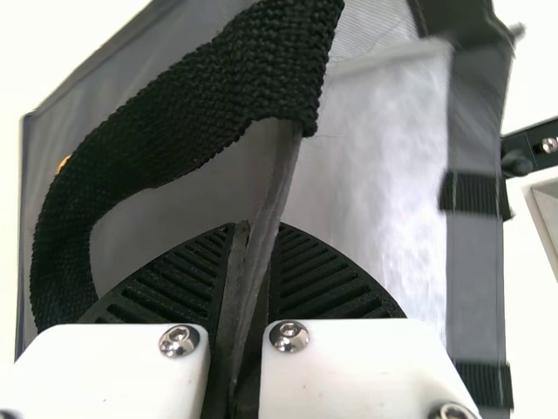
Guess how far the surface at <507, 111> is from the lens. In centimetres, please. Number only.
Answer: 42.4
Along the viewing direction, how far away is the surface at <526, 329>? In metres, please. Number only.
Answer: 0.500
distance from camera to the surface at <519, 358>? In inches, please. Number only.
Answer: 20.2
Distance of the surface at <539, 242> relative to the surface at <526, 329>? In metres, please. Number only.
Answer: 0.142
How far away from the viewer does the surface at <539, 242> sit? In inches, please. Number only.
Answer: 17.9
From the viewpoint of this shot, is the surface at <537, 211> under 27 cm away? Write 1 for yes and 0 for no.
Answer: 0
